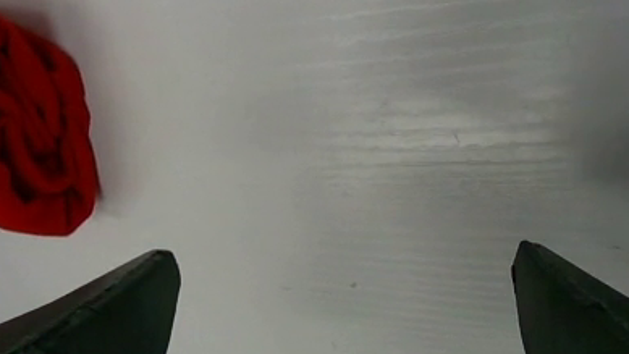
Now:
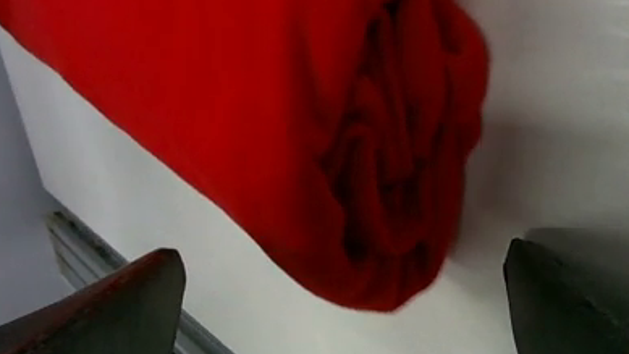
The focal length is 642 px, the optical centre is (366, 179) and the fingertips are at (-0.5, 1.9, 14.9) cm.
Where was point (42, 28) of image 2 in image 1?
out of view
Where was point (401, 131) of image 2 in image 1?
[39, 116]
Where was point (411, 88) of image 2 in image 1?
[32, 94]
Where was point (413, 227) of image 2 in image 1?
[63, 177]
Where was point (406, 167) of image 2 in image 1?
[49, 143]
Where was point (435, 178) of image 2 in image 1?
[72, 144]
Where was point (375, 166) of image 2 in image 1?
[22, 142]
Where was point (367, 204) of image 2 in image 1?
[23, 163]
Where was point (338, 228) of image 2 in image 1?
[7, 179]
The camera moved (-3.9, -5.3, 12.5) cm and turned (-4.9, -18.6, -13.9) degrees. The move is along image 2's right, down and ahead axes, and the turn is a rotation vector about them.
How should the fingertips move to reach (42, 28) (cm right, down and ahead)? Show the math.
Same point in image 1: out of view, so can't triangulate
Depth by eye ~ 20.4 cm
Right of the camera = (x - centre x) * depth / focal length = (42 - 366) * 20.4 / 642 = -10.3 cm
Down from the camera = (y - centre y) * depth / focal length = (28 - 179) * 20.4 / 642 = -4.8 cm
From the fingertips = (right, down, depth) - fingertips = (-10.3, -4.8, 20.4) - (-0.5, 1.9, 14.9) = (-9.8, -6.7, 5.5) cm
If I closed now, would that point be between the fingertips? no
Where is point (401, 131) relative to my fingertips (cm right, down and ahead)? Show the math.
Same point in image 1: (39, 116)
Lens distortion: small
With the camera's turn undone = (39, 116) rotated by (4.9, 18.6, 13.9) degrees = (295, 22)
Parallax in y = 22 - 131 = -109 px
Pixels from centre = 22 - 179 = -157 px
Depth = (focal length * move down - pixels from centre * move ahead) / parallax = (642 * (-5.3) - (-157) * 12.5) / (-109) = (-3402.6 - (-1962.5)) / (-109) = -1440.1 / (-109) = 13.2 cm
Right of the camera = (x - centre x) * depth / focal length = (401 - 366) * 13.2 / 642 = 0.7 cm
Down from the camera = (y - centre y) * depth / focal length = (131 - 179) * 13.2 / 642 = -1.0 cm
From the fingertips = (right, down, depth) - fingertips = (0.7, -1.0, 13.2) - (-0.5, 1.9, 14.9) = (1.2, -2.9, -1.7) cm
If I closed now, would that point be between the fingertips? no
